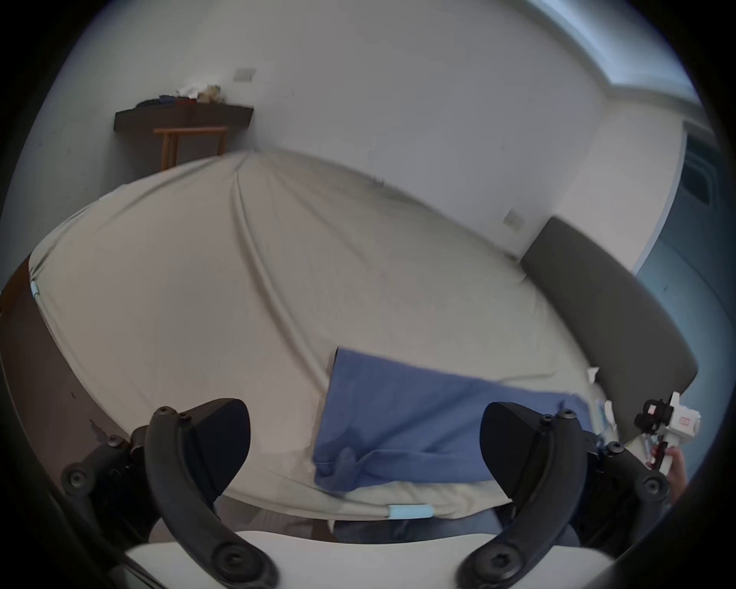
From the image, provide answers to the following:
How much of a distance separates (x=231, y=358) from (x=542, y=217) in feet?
6.35

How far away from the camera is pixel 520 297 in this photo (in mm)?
802

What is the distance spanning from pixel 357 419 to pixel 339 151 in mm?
1425

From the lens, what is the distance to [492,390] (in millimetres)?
306

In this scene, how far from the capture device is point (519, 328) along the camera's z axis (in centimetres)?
56.6

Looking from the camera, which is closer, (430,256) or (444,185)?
(430,256)

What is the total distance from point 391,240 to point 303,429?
54.0 centimetres

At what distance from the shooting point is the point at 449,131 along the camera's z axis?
3.388 ft

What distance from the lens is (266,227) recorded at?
409 mm

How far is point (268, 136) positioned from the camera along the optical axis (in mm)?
1102

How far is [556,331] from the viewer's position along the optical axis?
733 mm

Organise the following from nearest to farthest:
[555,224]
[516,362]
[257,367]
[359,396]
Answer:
1. [257,367]
2. [359,396]
3. [516,362]
4. [555,224]

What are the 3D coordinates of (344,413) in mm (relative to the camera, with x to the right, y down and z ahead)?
(-27, 129, 215)

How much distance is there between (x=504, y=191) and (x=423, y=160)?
604mm

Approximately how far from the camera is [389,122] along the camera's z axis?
3.422ft

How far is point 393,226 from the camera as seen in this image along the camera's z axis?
718 mm

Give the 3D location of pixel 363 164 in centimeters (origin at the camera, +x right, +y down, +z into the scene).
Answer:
(-2.8, -82.7, 121.7)

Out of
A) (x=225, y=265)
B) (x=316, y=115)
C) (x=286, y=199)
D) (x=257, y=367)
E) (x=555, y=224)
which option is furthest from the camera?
(x=555, y=224)

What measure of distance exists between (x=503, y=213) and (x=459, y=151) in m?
0.55

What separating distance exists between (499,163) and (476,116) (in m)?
0.35

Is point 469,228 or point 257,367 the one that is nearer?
point 257,367

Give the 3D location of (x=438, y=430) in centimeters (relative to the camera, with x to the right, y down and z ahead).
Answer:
(8.7, 16.9, 23.1)
